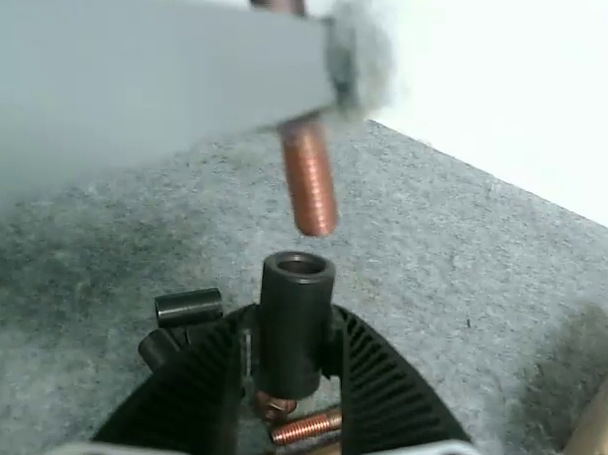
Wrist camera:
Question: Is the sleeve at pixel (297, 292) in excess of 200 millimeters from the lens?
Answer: no

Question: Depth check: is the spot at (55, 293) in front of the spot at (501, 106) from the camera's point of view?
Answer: yes

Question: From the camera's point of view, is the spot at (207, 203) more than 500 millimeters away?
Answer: no

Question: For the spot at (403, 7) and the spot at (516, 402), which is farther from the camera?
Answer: spot at (403, 7)

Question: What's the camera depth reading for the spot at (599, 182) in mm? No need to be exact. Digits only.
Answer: 397

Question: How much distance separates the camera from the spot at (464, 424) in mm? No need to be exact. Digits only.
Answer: 225

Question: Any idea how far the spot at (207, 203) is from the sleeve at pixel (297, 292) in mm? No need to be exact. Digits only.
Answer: 231

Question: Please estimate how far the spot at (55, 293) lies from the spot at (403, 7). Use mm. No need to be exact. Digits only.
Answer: 386

